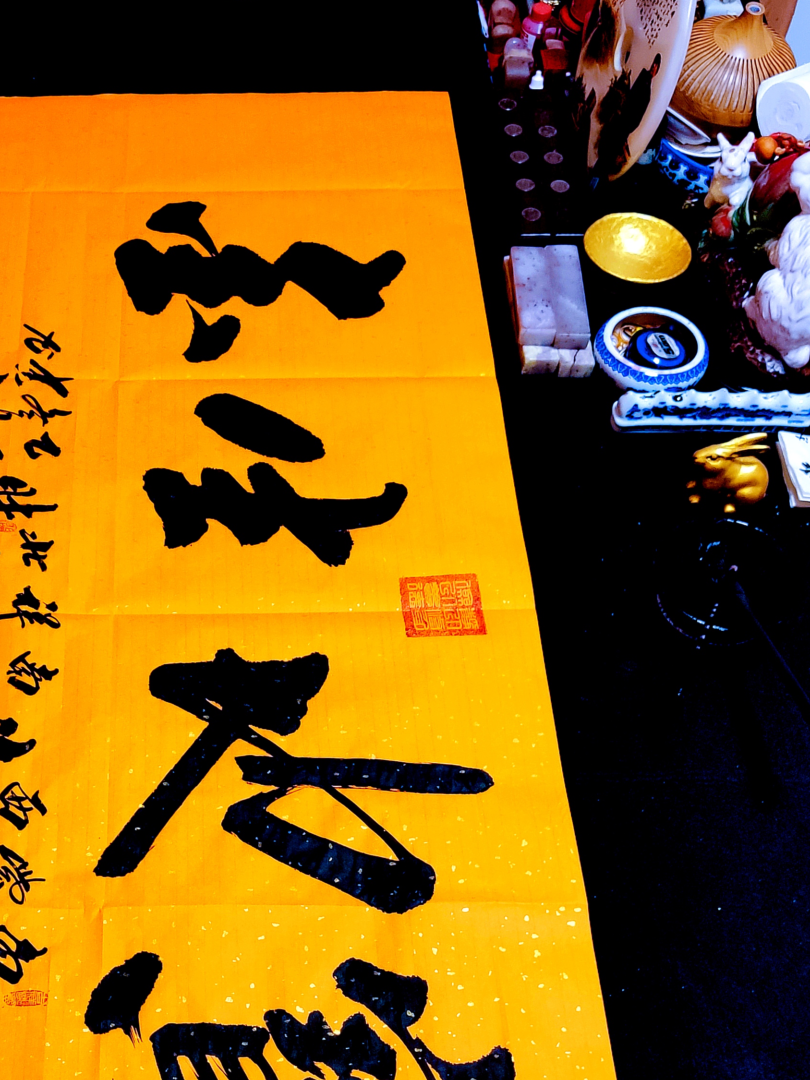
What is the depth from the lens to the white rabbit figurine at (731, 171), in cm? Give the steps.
Edges: (749, 131), (732, 210)
Actual size across the view ~ 9.7 cm
Size in the image = sqrt((749 - 732)**2 + (210 - 131)**2) = 81 px
Focal length ~ 1440 px
Depth = focal length * actual size / size in the image = 1440 * 9.7 / 81 = 172.4 cm
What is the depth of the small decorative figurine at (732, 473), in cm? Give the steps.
Edges: (686, 487), (767, 487)
Actual size across the view ~ 8.6 cm
Size in the image = 767 - 686 = 81 px
Depth = focal length * actual size / size in the image = 1440 * 8.6 / 81 = 152.9 cm
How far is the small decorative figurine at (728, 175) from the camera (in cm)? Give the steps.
Edges: (748, 132), (732, 210)
Actual size across the view ~ 9.6 cm
Size in the image = sqrt((748 - 732)**2 + (210 - 132)**2) = 80 px
Depth = focal length * actual size / size in the image = 1440 * 9.6 / 80 = 172.8 cm
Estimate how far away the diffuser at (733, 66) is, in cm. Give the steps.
Edges: (682, 65), (795, 65)
Actual size across the view ~ 14.7 cm
Size in the image = 795 - 682 = 113 px
Depth = focal length * actual size / size in the image = 1440 * 14.7 / 113 = 187.3 cm
